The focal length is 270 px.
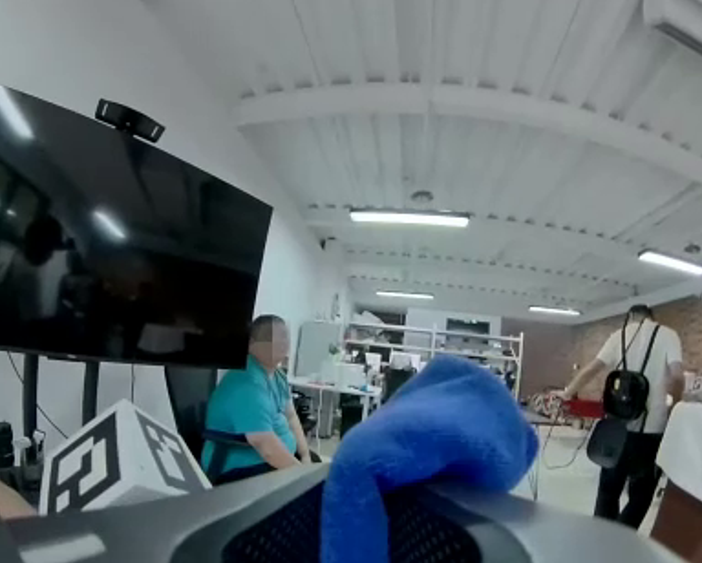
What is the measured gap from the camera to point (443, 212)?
8.434 feet

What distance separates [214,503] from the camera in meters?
0.05

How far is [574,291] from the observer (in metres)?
4.06

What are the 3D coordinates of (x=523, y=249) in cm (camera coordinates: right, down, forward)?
(248.5, -53.7, 365.2)

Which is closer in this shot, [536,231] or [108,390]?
[108,390]

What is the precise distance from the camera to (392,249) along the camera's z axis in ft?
15.00

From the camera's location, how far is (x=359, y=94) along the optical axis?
1.83 meters

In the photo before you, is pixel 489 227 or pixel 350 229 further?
pixel 350 229

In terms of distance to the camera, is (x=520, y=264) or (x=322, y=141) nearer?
(x=322, y=141)

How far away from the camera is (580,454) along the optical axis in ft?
8.76

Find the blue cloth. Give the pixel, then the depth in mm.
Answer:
(423, 423), 79 mm

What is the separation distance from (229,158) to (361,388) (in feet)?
8.06

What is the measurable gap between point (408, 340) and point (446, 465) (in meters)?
4.81

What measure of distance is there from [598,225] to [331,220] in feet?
10.90

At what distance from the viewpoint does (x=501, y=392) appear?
9.4 centimetres

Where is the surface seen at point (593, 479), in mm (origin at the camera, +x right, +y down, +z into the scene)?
(2631, 2000, 1861)

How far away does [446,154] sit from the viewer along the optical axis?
7.792 feet

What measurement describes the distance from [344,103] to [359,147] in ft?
2.08
